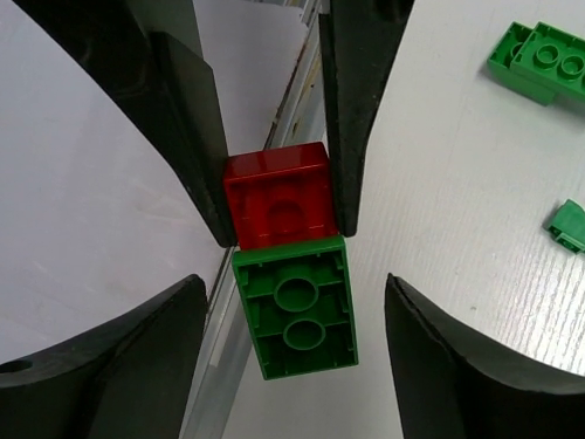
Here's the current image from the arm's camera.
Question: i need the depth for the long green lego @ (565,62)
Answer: 27.4 cm

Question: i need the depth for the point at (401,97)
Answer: 33.2 cm

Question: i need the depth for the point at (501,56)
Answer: 29.7 cm

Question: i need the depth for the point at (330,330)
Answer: 14.9 cm

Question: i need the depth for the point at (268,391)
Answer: 31.2 cm

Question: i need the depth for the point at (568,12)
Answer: 30.8 cm

